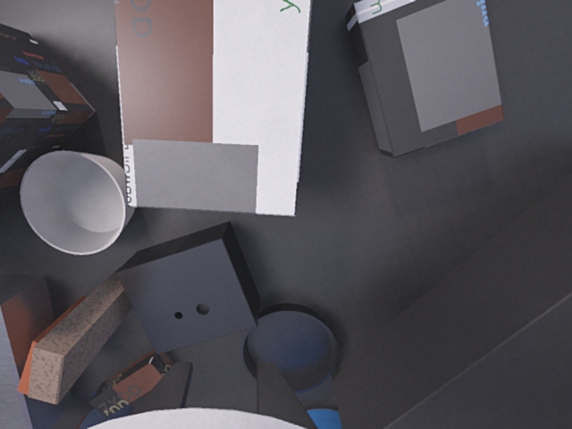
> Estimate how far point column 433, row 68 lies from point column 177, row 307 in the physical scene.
about 19 cm
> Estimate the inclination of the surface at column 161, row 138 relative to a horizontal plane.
about 0°
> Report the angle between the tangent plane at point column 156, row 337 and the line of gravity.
about 90°
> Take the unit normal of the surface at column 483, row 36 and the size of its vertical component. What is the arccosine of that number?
about 0°
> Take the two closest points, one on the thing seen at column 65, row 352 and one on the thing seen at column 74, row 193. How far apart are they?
about 2 cm
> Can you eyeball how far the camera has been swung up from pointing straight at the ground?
about 16°
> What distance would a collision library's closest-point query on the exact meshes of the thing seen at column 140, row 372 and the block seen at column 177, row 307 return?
about 2 cm
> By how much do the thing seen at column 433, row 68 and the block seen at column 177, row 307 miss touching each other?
about 10 cm
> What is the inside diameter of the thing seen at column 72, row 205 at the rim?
about 6 cm
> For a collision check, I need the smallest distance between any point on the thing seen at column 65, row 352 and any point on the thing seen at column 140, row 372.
about 4 cm
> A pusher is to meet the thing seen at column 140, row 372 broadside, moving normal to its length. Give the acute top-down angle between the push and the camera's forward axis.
about 35°
